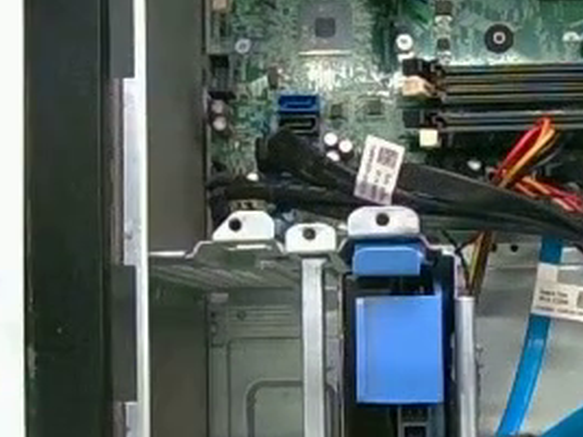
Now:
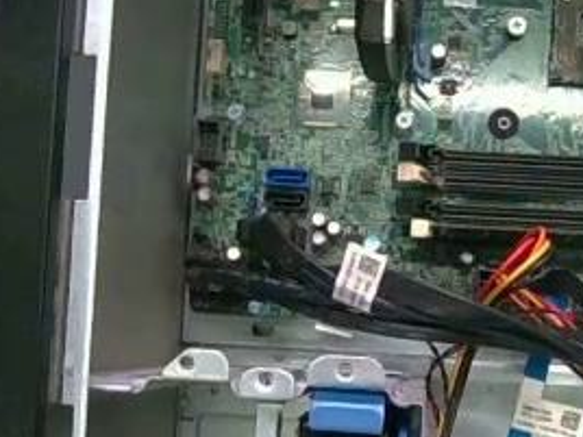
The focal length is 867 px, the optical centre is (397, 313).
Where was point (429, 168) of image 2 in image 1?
[432, 82]
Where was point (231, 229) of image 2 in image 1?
[248, 156]
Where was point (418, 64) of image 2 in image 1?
out of view
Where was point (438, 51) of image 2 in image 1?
out of view
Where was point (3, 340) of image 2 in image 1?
[67, 206]
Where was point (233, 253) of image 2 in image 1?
[252, 176]
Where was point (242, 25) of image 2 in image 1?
out of view
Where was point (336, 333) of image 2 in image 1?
hidden
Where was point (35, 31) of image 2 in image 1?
out of view
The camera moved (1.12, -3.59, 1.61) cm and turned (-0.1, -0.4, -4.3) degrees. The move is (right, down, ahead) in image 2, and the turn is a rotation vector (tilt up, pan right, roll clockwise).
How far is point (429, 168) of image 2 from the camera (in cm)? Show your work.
Match in image 1: (432, 82)
Lens distortion: small
With the camera's turn undone = (432, 82) rotated by (0.1, 0.4, 4.3) degrees = (455, 84)
Disparity in y = 84 - 168 = -84 px
Pixels from centre = 84 - 313 = -229 px
Depth = (focal length * move down - pixels from centre * move ahead) / disparity = (867 * (-3.59) - (-229) * 1.61) / (-84) = (-3112.53 - (-368.69)) / (-84) = -2743.84 / (-84) = 32.7 cm
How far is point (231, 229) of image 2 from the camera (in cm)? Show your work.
Match in image 1: (248, 156)
Lens distortion: small
With the camera's turn undone = (248, 156) rotated by (0.1, 0.4, 4.3) degrees = (266, 144)
Disparity in y = 144 - 229 = -85 px
Pixels from centre = 144 - 313 = -169 px
Depth = (focal length * move down - pixels from centre * move ahead) / disparity = (867 * (-3.59) - (-169) * 1.61) / (-85) = (-3112.53 - (-272.09)) / (-85) = -2840.44 / (-85) = 33.4 cm
